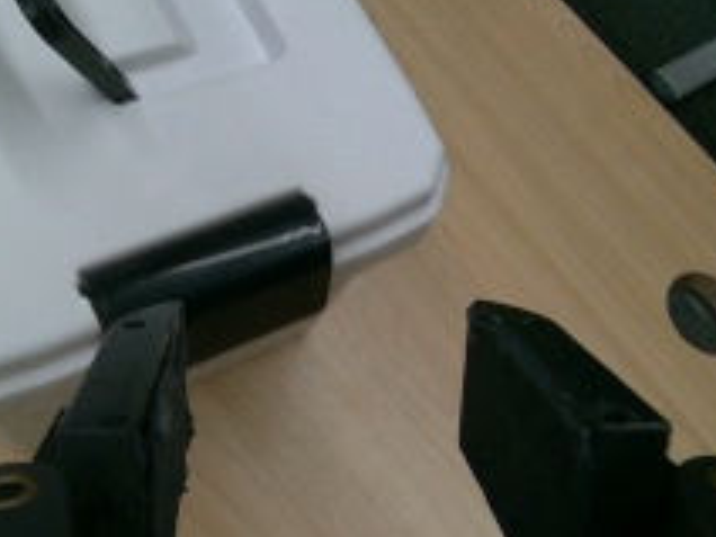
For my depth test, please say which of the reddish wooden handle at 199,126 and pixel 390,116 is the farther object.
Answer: not in this picture
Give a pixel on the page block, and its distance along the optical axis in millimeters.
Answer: not in frame
The latch at 217,275 and pixel 180,79: distance in millimeters?
Answer: 67mm
